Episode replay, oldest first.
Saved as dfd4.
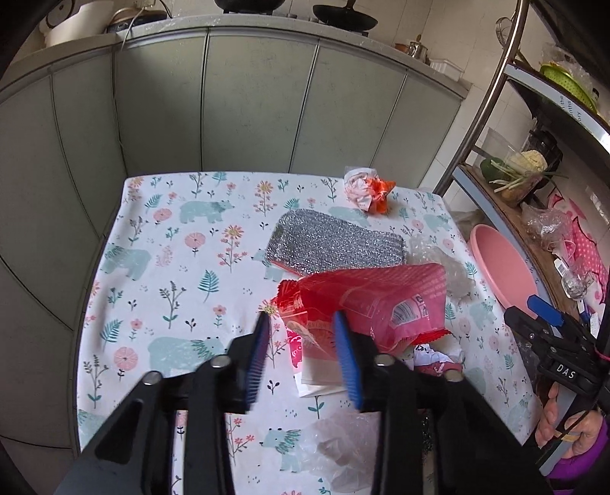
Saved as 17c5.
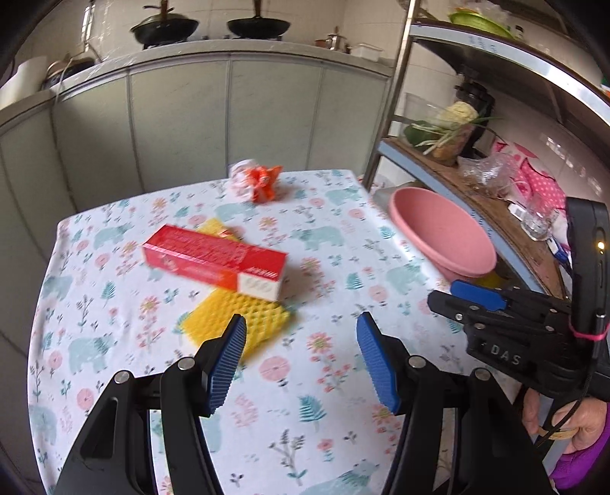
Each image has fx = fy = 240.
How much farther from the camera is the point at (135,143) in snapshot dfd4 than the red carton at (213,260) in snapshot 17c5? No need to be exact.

52 cm

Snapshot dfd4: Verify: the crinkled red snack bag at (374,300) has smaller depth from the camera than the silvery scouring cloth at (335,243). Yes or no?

Yes

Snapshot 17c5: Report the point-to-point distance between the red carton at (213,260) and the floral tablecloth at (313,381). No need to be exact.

13 cm

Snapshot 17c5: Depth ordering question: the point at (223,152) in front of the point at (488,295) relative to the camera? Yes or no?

No

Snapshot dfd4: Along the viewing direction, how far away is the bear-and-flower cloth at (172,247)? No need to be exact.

21 cm

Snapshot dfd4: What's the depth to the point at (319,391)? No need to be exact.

15 cm

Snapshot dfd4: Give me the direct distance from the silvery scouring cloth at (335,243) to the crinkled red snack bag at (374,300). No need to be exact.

8 cm

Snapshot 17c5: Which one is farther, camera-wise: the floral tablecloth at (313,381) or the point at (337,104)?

The point at (337,104)

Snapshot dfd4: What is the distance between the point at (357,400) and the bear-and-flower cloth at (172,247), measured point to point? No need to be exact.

22 cm

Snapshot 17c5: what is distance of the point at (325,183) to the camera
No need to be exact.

38 cm

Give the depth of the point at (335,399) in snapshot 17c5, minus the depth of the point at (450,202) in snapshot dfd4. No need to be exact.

-86 cm

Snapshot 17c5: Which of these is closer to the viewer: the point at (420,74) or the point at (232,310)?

The point at (232,310)

